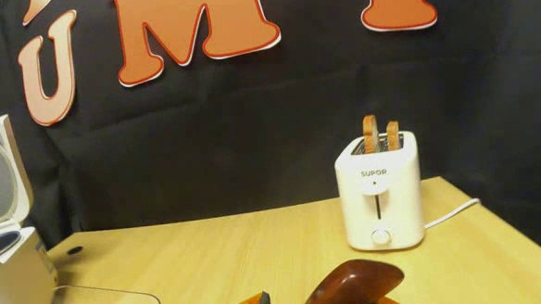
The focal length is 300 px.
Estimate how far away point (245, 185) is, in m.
0.633
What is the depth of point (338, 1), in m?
0.471
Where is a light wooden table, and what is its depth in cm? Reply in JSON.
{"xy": [237, 253], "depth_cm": 50.4}
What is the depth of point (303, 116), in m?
0.567
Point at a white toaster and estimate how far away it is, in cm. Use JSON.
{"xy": [381, 193], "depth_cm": 39.3}
